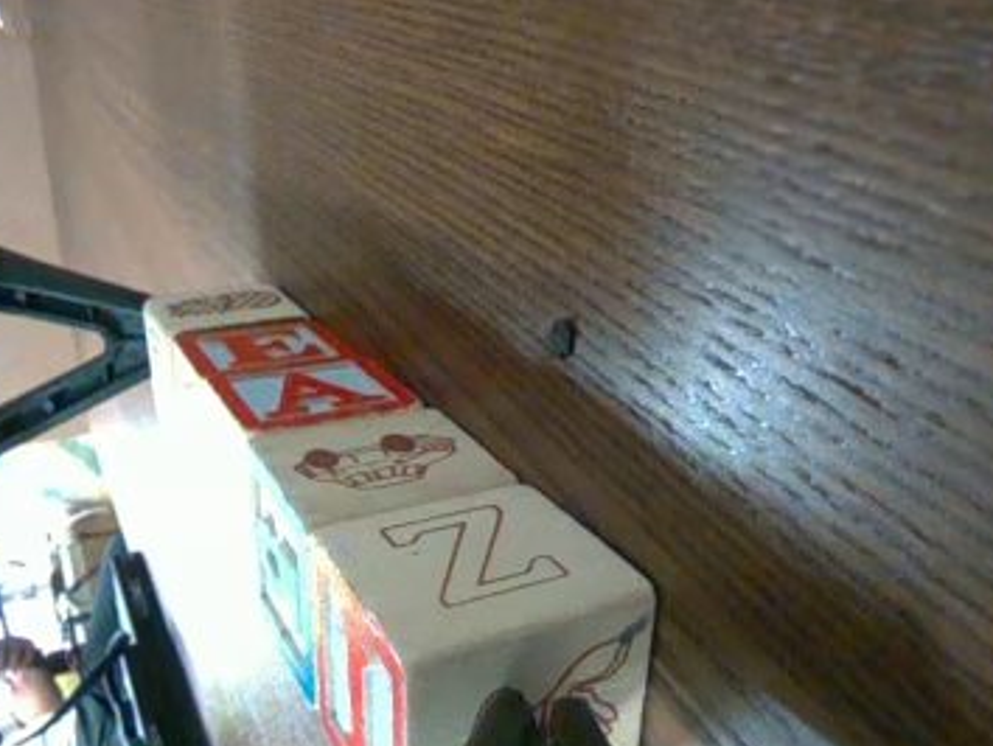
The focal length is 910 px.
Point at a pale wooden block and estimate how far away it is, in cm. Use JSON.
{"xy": [481, 601], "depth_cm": 9.6}
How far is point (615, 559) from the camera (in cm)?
10.5
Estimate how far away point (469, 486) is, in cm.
12.2
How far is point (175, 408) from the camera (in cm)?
18.8
